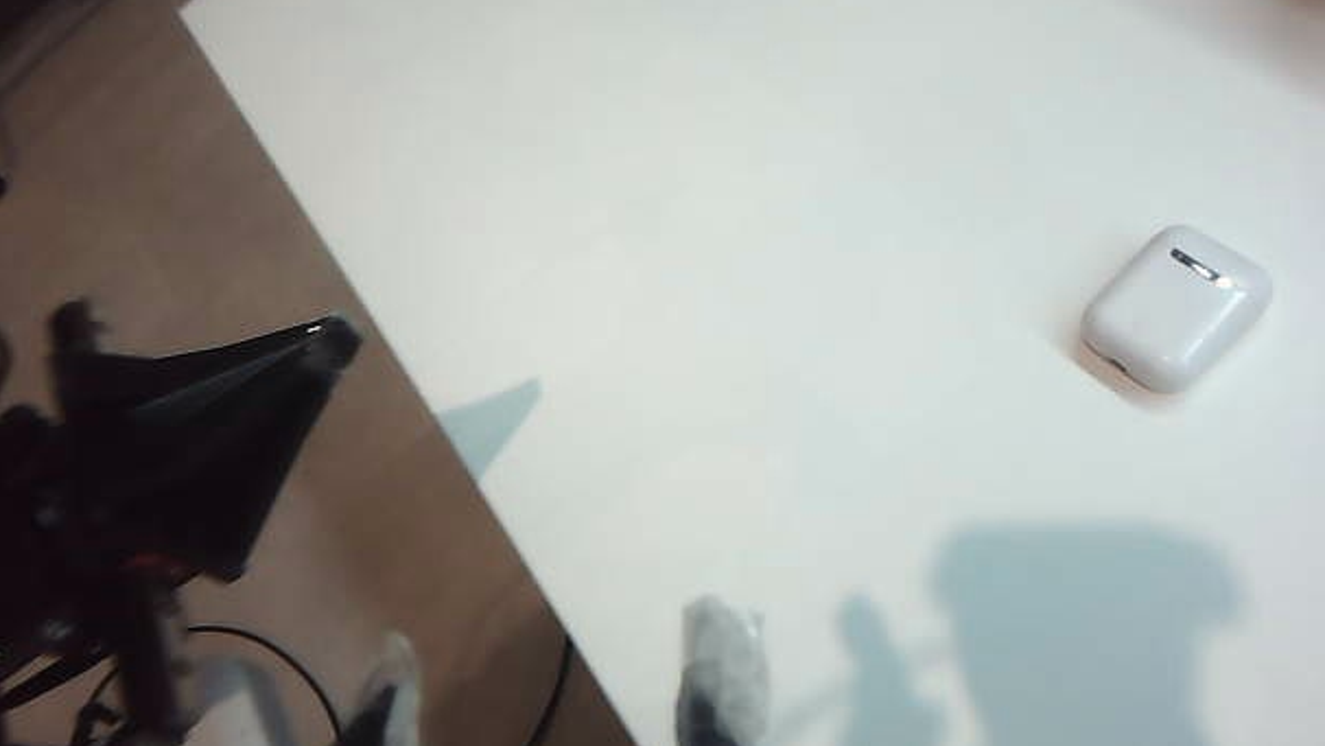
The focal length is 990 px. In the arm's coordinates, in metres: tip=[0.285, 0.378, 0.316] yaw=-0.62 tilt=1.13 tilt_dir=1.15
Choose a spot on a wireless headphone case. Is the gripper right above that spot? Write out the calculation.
Wireless headphone case: at (1173, 307)
Spot straight below the gripper: below the picture
Error right in the picture ≈ 0.099 m
Error up in the picture ≈ 0.166 m
Picture right, in the arm's axes = (cos(yaw), sin(yaw)) = (cos(-0.62), sin(-0.62)) = (0.814, -0.581)
Picture up, in the arm's axes = (-sin(yaw), cos(yaw)) = (0.581, 0.814)
Move = error right × picture right + error up × picture up = 0.099 × (0.814, -0.581) + 0.166 × (0.581, 0.814) = (0.177, 0.078) m
Goal = tip + move = (0.285, 0.378) + (0.177, 0.078) = (0.462, 0.456) m
Length of the move = √(0.177² + 0.078²) = 0.193 m
Lined up (within 0.02 m)? 0.193 ≥ 0.02, so no
